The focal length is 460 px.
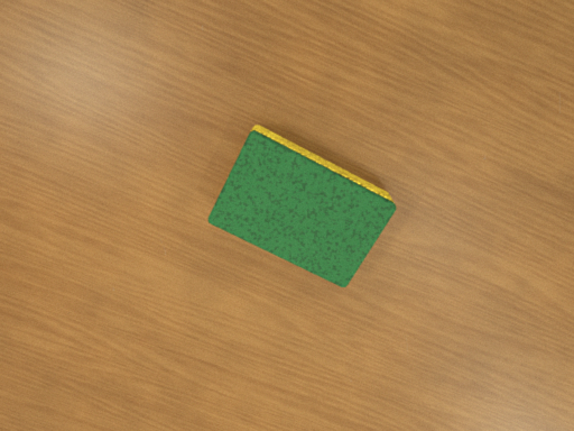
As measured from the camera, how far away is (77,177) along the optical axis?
29.8 centimetres

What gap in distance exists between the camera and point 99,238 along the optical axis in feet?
1.025

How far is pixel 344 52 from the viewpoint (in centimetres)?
26.6

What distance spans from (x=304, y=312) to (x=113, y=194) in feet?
0.501

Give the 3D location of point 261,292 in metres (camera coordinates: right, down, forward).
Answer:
(-0.018, 0.054, 0.322)

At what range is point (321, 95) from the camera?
0.275 meters

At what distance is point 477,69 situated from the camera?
0.267 m

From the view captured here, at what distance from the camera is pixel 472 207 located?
0.970 feet

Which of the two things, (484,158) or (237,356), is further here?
(237,356)

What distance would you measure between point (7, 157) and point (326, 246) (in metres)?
0.212

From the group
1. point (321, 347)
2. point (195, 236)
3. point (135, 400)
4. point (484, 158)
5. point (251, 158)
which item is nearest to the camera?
point (251, 158)

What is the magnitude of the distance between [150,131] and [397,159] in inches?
6.08

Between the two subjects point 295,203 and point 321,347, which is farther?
point 321,347

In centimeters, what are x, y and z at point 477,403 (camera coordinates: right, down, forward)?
(14.4, 14.3, 34.9)

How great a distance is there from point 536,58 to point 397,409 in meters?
0.261

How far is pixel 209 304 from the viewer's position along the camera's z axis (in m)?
0.327

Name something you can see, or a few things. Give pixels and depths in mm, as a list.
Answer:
- sponge (301, 207): 272 mm

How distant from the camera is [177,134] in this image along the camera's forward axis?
28.6 cm
